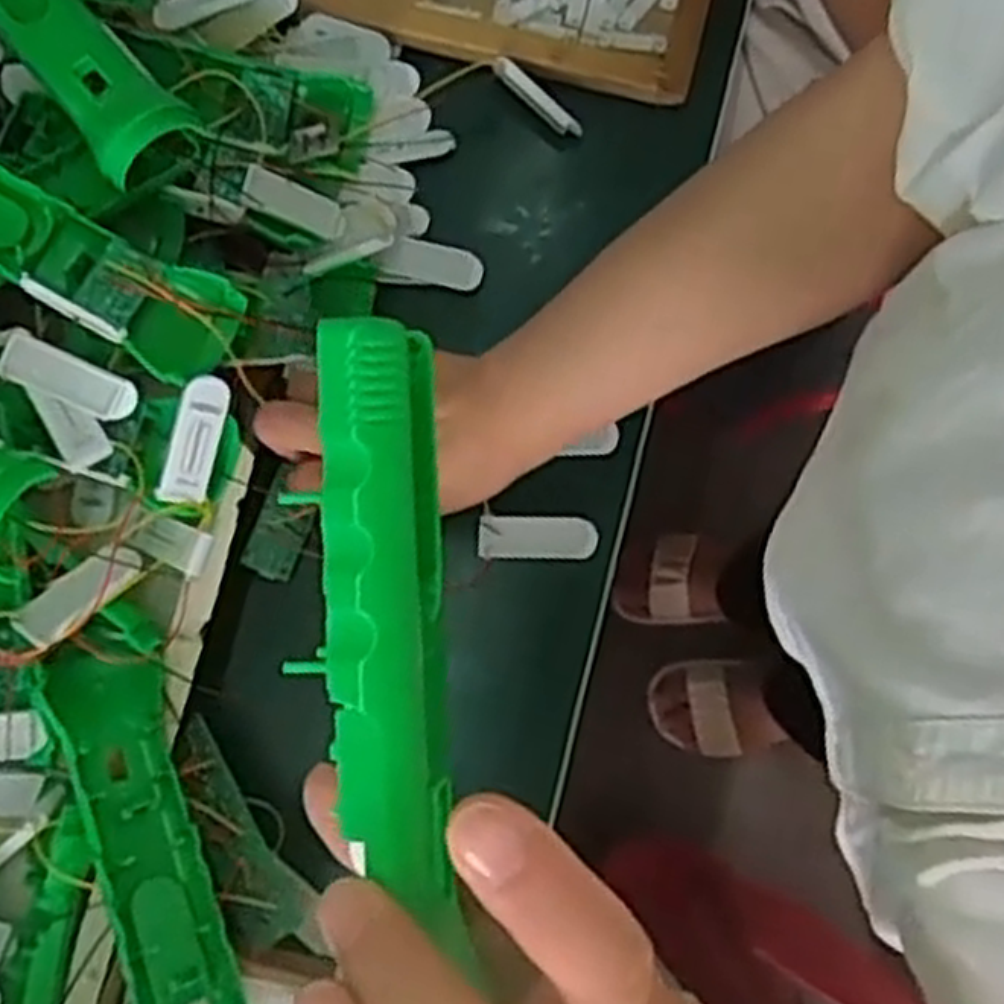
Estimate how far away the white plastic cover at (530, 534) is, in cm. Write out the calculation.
Edges: (477, 536), (599, 541)
Real size ≈ 6.2 cm
Size in pixels = sqrt((599 - 477)^2 + (541 - 536)^2) = 122 px
Focal length ≈ 1180 px
Depth = focal length * real size / size in pixels = 1180 * 6.2 / 122 = 60.0 cm
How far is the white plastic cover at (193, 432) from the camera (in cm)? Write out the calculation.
Edges: (212, 374), (180, 506)
Real size ≈ 6.0 cm
Size in pixels = sqrt((212 - 180)^2 + (506 - 374)^2) = 136 px
Depth = focal length * real size / size in pixels = 1180 * 6.0 / 136 = 52.1 cm
